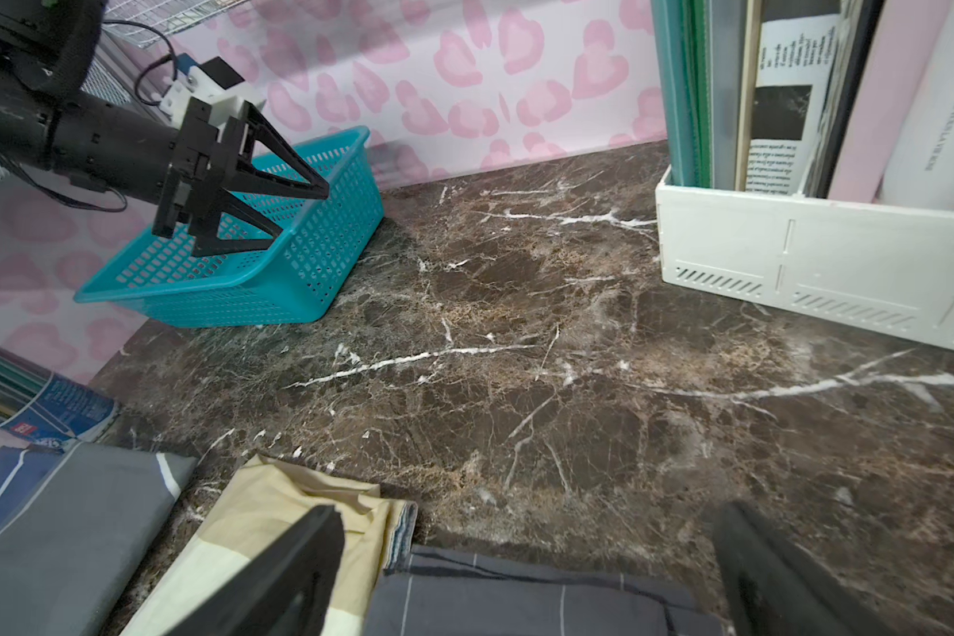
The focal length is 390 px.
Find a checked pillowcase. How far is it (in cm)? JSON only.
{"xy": [514, 606], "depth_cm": 22.6}
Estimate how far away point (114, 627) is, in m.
0.31
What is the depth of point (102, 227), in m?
0.61
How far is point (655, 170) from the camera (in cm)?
42.6
